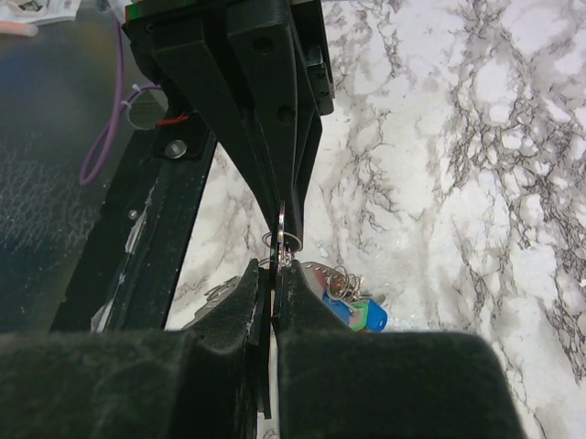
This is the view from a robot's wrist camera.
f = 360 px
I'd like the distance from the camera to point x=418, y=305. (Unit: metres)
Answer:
0.339
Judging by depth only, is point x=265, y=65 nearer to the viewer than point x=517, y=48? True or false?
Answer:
true
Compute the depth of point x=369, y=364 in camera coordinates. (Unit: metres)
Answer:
0.031
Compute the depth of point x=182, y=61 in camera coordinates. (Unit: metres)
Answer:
0.131
